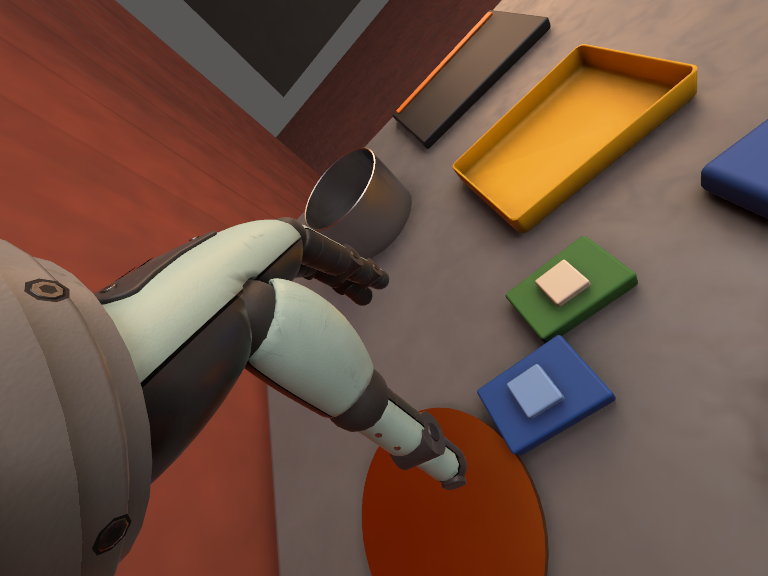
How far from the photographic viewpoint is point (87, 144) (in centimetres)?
71.3

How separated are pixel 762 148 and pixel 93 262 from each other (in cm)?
80.7

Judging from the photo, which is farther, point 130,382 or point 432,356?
point 432,356

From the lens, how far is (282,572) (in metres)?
0.380

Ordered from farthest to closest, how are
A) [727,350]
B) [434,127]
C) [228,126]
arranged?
[228,126]
[434,127]
[727,350]

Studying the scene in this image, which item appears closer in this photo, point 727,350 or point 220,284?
point 220,284

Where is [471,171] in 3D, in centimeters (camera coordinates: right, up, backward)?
(12.2, 16.2, -45.8)

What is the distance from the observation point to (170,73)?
1.392m

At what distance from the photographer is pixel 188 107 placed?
1.291 meters

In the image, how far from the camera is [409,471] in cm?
32.6

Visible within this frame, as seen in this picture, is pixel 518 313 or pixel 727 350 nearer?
pixel 727 350

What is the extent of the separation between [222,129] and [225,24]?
4.200 m

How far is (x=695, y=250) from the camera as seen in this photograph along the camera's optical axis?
26.1 cm

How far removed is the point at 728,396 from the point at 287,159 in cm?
203.4

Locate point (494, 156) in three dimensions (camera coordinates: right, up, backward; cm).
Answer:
(14.8, 17.6, -44.2)

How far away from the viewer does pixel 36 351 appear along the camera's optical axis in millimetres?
33

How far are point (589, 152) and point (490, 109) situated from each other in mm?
194

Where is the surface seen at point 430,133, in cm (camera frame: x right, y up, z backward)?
(7.5, 25.1, -53.4)

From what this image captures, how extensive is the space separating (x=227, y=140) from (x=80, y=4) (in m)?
0.612

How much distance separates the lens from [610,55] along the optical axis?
0.364 metres

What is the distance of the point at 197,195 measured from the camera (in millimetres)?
912

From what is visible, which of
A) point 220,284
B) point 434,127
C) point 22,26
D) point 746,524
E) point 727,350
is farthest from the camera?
point 22,26

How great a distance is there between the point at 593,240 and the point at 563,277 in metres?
0.062
